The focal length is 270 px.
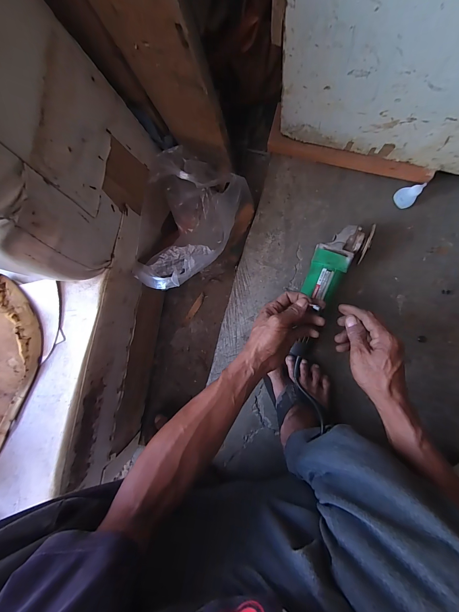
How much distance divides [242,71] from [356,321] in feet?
1.704

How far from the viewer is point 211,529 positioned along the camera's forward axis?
1.241ft

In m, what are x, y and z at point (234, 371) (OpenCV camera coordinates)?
(0.007, 0.095, 0.398)

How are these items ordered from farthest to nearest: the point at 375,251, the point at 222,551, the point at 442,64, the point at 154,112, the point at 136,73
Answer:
the point at 375,251, the point at 154,112, the point at 136,73, the point at 222,551, the point at 442,64

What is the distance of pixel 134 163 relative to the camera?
1.539ft

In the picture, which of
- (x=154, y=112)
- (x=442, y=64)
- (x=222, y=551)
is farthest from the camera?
(x=154, y=112)

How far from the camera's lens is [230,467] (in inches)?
22.56

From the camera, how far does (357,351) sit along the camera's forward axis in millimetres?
380

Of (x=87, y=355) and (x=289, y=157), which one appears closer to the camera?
(x=87, y=355)

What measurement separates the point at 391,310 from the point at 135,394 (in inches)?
23.05

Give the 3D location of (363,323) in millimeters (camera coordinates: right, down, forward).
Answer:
(195, 25, 399)

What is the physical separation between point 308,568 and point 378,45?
50.4cm

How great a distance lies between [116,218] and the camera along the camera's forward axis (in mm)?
450

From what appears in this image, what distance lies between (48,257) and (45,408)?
25.6 cm

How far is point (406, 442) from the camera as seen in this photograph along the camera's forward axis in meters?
0.336

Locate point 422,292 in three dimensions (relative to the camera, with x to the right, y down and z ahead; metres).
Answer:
(0.366, -0.025, 0.519)

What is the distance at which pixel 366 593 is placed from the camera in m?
0.204

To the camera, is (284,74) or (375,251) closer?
(284,74)

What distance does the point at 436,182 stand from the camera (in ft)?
1.608

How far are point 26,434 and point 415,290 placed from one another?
73.0cm

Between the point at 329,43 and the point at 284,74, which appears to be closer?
the point at 329,43

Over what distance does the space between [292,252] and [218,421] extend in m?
0.348

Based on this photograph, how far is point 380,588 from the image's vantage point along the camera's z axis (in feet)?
0.661
